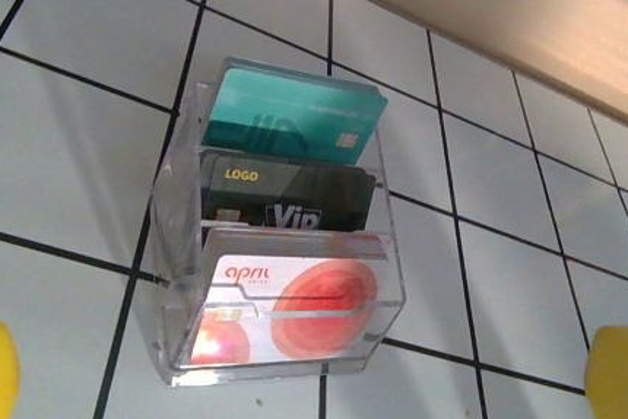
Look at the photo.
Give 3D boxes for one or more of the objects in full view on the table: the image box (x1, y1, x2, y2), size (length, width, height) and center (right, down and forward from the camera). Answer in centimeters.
- clear acrylic card holder: [146, 83, 405, 385]; [11.4, 10.5, 5.5]; [-2.0, 1.4, 27.8] cm

